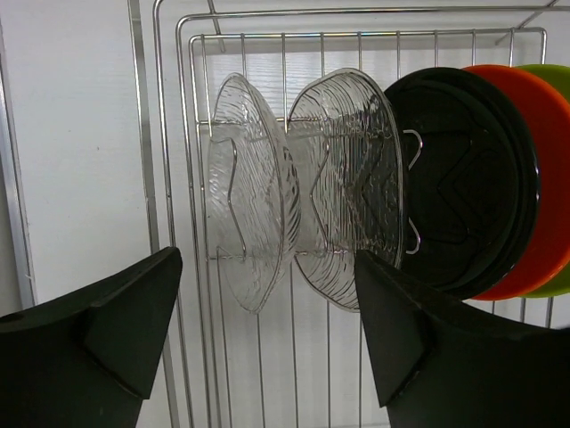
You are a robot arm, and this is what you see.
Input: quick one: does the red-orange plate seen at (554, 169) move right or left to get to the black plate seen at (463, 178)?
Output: left
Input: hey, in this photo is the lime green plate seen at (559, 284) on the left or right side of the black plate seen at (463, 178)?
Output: right
